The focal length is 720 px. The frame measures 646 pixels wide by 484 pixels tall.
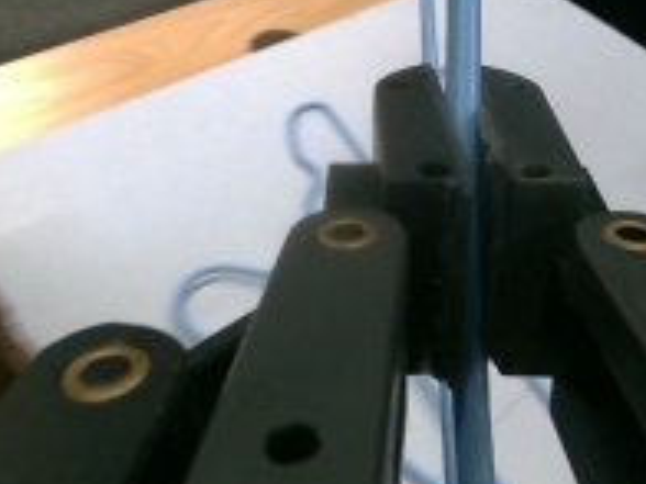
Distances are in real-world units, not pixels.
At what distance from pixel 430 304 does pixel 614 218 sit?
0.082 ft

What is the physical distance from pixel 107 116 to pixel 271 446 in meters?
0.430

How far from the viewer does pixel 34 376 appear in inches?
2.59

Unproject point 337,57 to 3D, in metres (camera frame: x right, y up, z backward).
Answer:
(0.012, 0.137, -0.523)

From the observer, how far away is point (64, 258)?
38.7 centimetres

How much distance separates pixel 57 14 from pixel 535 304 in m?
1.672

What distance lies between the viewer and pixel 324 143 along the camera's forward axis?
1.521 feet

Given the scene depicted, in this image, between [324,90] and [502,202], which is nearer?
[502,202]

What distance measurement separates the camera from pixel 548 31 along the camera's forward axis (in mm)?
580

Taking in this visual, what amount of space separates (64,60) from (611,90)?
40.8 centimetres

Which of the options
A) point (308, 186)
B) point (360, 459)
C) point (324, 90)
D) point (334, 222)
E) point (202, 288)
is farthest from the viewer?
point (324, 90)

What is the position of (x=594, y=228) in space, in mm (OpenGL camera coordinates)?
(31, 1, -78)

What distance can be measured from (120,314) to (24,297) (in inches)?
1.84

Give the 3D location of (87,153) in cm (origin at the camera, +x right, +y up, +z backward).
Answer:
(-13.7, 5.3, -43.6)

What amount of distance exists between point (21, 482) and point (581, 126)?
504 mm

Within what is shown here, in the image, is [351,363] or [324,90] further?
[324,90]

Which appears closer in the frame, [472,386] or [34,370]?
[34,370]

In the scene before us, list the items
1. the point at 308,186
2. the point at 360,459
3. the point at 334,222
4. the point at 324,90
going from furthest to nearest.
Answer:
1. the point at 324,90
2. the point at 308,186
3. the point at 334,222
4. the point at 360,459

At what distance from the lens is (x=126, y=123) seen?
455 millimetres

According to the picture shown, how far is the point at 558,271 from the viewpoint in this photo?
85mm

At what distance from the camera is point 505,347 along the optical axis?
91 millimetres

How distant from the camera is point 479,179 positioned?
0.314 ft

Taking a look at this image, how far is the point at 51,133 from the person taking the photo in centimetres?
44.3
